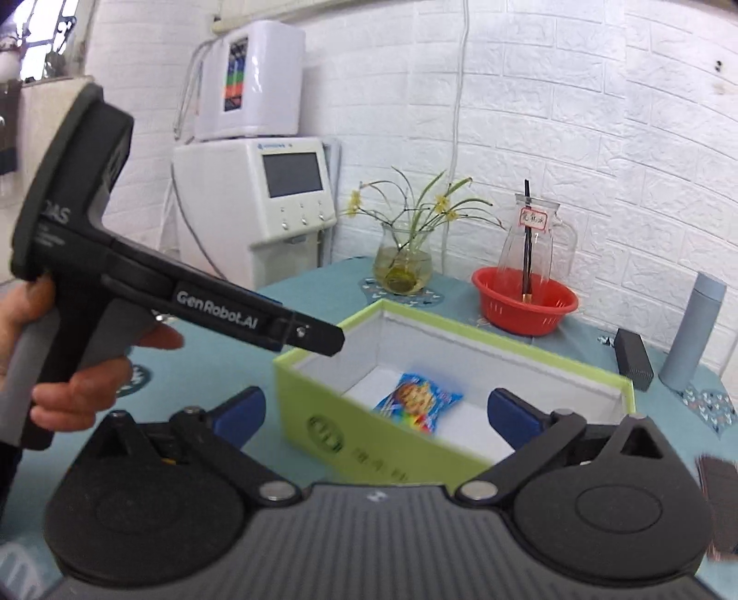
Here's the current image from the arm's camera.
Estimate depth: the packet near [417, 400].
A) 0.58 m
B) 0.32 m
B
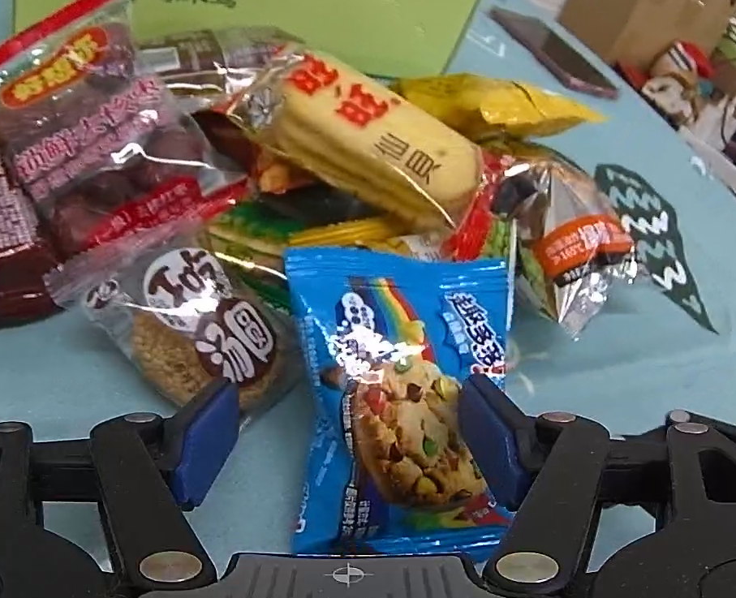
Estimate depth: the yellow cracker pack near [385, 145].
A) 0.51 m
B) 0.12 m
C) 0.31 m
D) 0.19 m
D
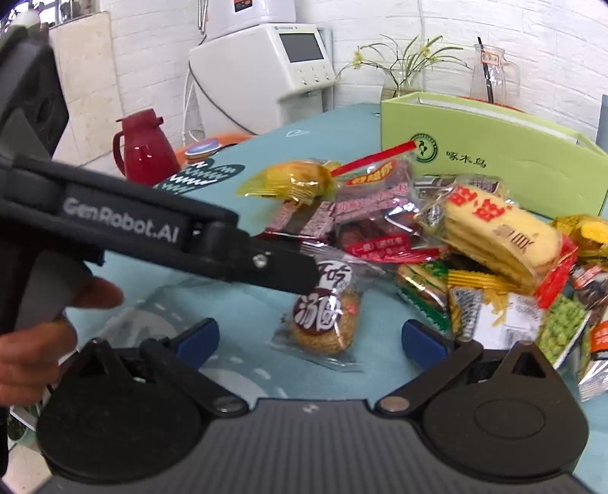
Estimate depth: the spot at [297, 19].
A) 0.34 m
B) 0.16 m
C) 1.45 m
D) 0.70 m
D
